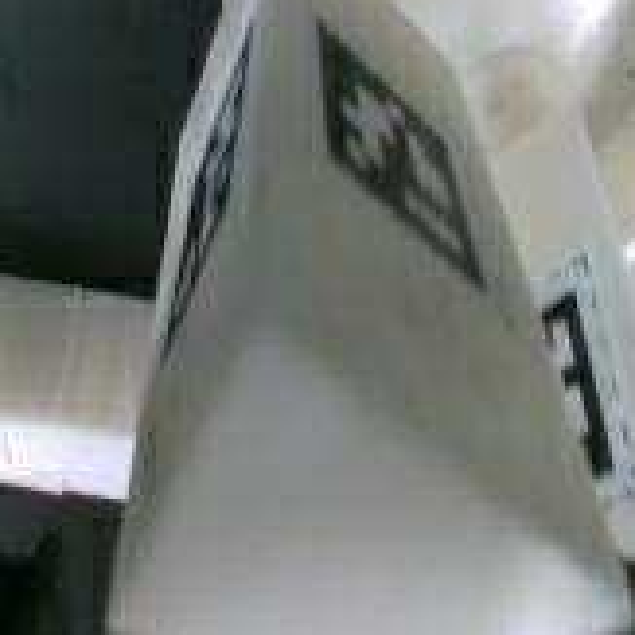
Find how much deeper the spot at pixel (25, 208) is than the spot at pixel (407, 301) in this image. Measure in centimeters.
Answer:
13
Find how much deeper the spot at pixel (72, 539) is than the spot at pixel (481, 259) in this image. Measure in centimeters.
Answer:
20
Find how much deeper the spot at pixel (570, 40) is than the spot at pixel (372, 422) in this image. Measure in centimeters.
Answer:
10
